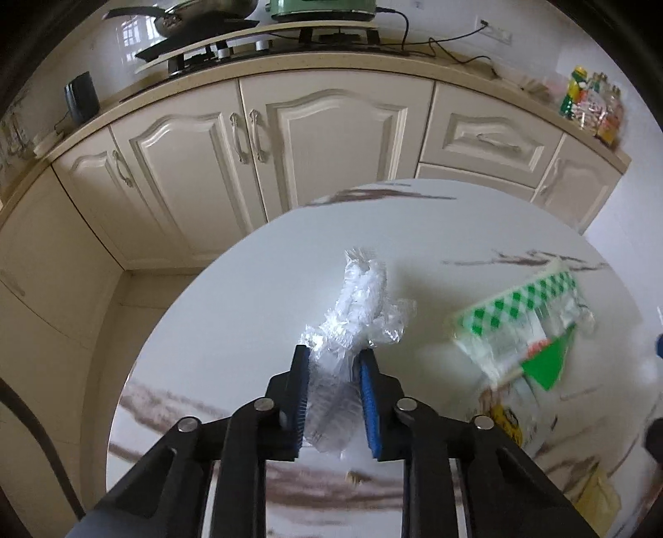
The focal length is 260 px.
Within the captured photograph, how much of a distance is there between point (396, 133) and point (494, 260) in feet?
1.553

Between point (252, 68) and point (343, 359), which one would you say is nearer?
point (343, 359)

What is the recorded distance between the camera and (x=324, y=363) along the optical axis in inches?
4.63

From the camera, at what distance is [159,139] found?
0.473 meters

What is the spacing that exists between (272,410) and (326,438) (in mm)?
46

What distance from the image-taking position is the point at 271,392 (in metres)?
0.088

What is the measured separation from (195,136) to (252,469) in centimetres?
66.4

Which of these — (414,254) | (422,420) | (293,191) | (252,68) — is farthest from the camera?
(293,191)

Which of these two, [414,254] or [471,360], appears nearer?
[471,360]

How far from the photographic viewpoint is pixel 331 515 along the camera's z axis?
0.290 ft

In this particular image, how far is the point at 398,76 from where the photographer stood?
0.388m

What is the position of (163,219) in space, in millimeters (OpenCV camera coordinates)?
(-531, -227, 700)

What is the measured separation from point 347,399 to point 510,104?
0.681 metres

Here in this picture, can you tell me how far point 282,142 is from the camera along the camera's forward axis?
0.527 meters

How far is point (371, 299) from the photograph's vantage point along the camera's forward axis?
0.123 metres

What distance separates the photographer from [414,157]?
555mm

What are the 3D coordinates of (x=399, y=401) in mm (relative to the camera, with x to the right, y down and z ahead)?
(22, 36, 79)

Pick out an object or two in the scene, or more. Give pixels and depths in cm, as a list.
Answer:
- round table (232, 331): 14.1 cm
